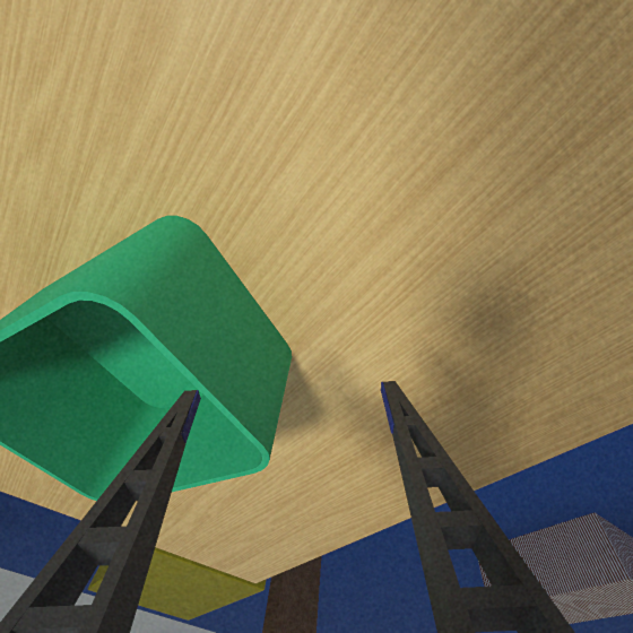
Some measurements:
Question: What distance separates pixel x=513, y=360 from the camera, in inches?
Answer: Roughly 9.5 inches.

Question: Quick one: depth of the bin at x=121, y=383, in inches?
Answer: About 11.4 inches.

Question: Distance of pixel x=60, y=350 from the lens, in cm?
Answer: That's 25.4 centimeters.

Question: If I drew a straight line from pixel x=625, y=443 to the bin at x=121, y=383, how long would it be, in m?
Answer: Estimated: 1.865 meters.

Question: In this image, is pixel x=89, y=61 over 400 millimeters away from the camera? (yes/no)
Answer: No.

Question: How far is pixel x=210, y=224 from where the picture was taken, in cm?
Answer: That's 20.3 centimeters.

